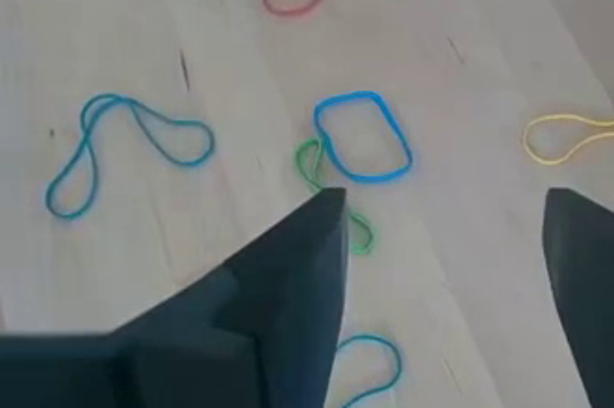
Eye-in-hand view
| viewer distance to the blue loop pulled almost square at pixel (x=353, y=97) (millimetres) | 376 |
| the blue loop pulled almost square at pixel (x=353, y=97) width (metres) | 0.047 |
